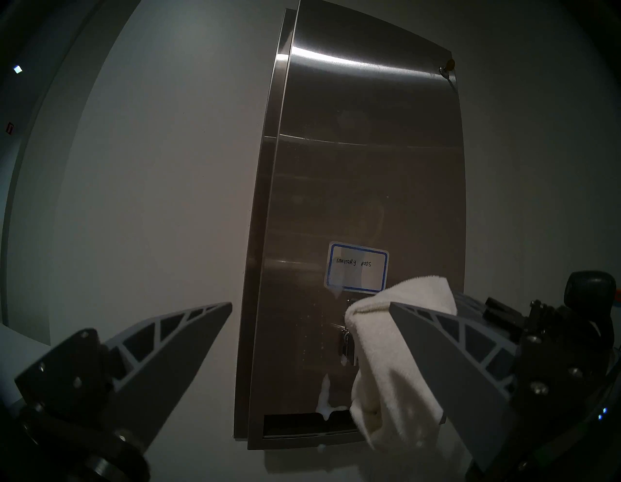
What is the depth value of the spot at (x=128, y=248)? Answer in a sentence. From the lens, the spot at (x=128, y=248) is about 32.0cm away.
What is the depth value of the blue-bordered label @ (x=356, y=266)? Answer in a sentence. From the lens, the blue-bordered label @ (x=356, y=266) is about 29.9cm away.
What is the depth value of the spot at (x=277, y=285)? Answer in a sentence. From the lens, the spot at (x=277, y=285) is about 27.5cm away.
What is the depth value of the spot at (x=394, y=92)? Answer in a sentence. From the lens, the spot at (x=394, y=92) is about 34.5cm away.
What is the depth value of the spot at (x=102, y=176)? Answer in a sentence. From the lens, the spot at (x=102, y=176) is about 31.8cm away.
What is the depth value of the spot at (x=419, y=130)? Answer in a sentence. From the lens, the spot at (x=419, y=130) is about 35.1cm away.
